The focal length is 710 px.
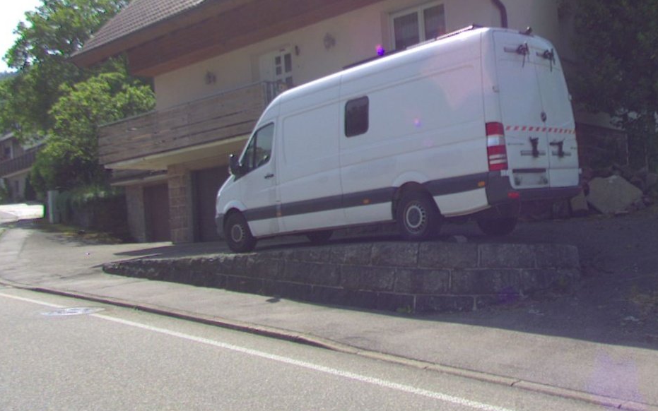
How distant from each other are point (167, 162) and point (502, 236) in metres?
12.2

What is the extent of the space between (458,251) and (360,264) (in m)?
1.54

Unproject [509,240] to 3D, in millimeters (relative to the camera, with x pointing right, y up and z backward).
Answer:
(2590, -490, -9825)

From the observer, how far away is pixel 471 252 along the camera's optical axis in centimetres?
857

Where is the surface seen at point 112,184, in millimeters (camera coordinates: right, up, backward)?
(-9021, 894, -32108)

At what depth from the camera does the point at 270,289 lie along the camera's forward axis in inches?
435

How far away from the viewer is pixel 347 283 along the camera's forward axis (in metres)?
9.78

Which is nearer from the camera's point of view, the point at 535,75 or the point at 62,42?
the point at 535,75

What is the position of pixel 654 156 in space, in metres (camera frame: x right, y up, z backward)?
(6.11, 0.90, -12.45)

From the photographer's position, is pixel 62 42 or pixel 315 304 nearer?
pixel 315 304

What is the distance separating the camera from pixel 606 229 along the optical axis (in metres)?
10.2

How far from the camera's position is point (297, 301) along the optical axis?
10.5 metres

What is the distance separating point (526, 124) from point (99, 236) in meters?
23.8

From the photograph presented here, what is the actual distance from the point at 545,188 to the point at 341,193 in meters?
3.08

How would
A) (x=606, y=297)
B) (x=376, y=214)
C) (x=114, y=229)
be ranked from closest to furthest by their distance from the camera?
(x=606, y=297)
(x=376, y=214)
(x=114, y=229)

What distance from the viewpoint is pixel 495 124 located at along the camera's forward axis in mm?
8191

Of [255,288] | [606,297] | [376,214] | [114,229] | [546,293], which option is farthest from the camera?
[114,229]

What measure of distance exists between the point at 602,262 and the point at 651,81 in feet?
19.9

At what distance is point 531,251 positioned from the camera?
8579 millimetres

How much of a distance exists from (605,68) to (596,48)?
1.83ft

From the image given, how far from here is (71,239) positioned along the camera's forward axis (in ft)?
93.4

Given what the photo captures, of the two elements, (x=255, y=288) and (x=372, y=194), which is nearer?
(x=372, y=194)

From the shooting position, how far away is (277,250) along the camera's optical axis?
12.8 meters
